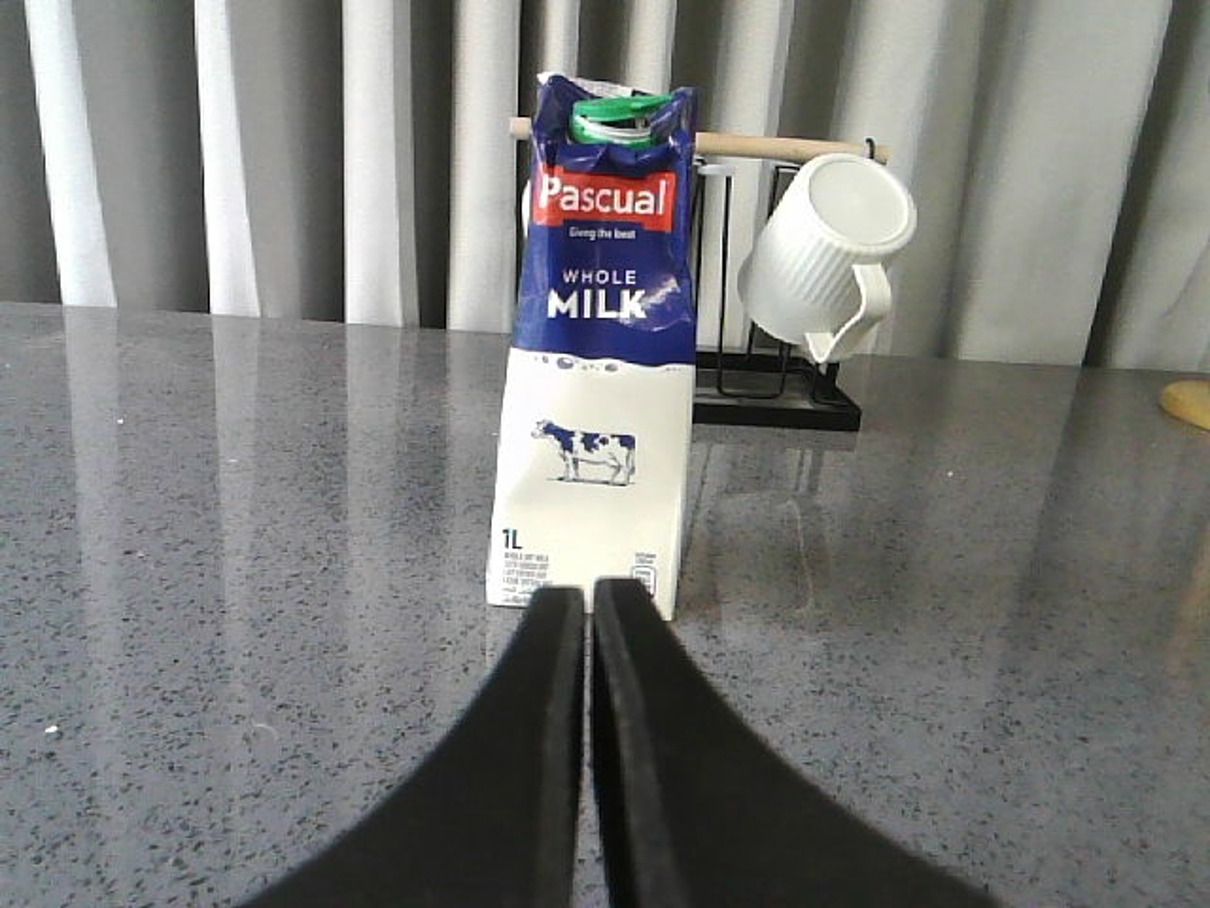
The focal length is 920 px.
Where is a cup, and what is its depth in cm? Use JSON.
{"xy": [813, 275], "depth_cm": 54.1}
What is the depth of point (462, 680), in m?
0.324
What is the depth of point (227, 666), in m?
0.325
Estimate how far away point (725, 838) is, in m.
0.064
